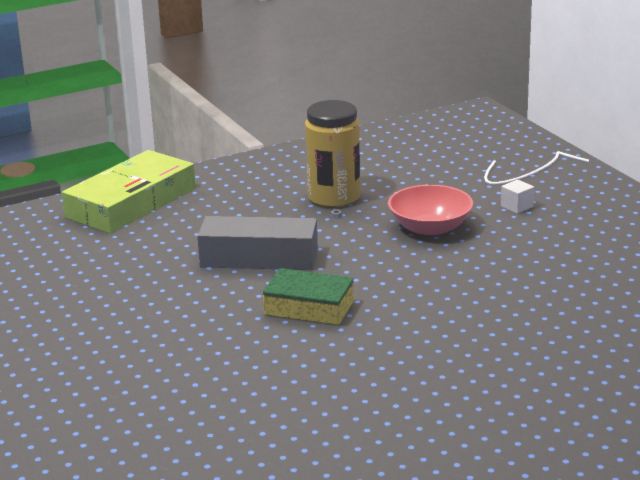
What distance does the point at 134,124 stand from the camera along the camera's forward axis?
338.7 cm

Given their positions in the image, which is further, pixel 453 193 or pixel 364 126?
pixel 364 126

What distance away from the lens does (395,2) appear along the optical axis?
208.65 inches

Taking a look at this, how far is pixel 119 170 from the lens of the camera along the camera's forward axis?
2.039m

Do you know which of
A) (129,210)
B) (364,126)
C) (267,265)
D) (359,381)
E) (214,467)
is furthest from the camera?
(364,126)

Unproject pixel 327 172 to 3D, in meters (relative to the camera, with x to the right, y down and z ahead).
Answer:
(0.010, -0.092, 1.973)

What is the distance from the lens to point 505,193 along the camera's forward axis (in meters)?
1.974

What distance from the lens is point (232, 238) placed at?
183.3cm

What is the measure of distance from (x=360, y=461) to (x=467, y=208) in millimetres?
552

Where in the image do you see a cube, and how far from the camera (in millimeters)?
[517,196], 1957 millimeters

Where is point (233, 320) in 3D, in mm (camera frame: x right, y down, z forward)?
(-104, 96, 1734)

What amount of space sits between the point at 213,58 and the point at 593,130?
106.35 inches

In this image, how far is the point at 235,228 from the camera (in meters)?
1.851

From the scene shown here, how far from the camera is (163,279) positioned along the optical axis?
1.831 m

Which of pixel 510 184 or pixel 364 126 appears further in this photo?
pixel 364 126

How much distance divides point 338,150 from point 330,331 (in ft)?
1.121

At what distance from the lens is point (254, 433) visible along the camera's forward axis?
152.1 centimetres

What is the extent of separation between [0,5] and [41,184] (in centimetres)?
60.0
